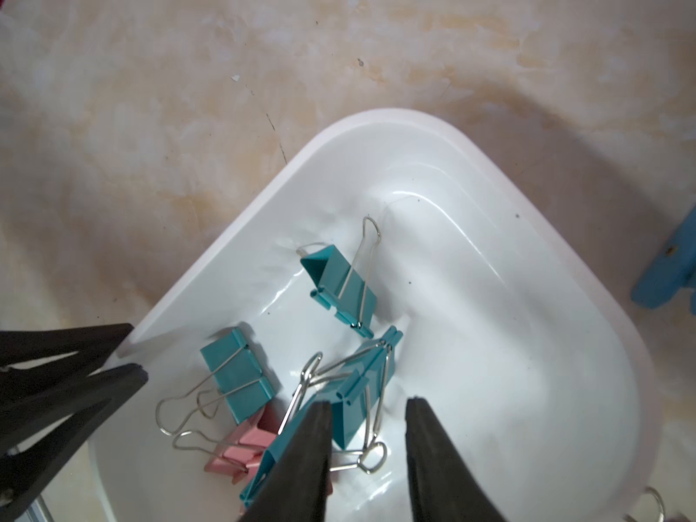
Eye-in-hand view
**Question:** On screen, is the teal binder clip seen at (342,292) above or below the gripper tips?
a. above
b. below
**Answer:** a

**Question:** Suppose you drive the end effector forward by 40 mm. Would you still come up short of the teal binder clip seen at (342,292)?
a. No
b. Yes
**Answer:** b

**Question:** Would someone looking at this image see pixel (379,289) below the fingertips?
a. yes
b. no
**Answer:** b

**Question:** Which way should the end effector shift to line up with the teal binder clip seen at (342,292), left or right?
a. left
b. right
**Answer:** a

